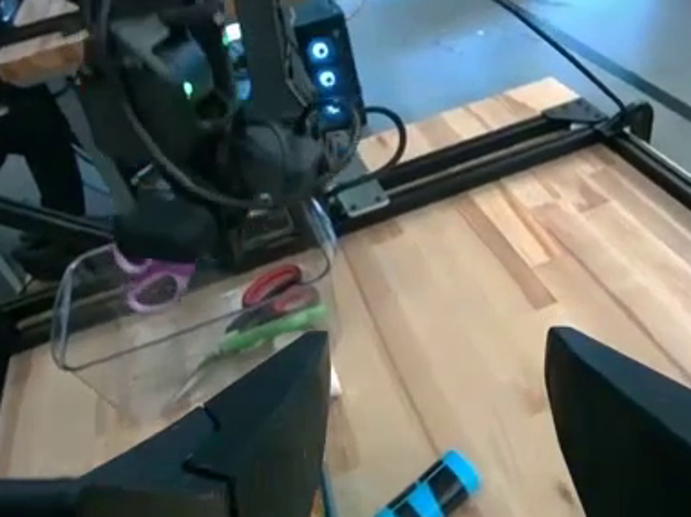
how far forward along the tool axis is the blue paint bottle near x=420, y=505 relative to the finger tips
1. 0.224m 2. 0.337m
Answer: 1
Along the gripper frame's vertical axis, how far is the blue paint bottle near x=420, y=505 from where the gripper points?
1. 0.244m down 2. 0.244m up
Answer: 1
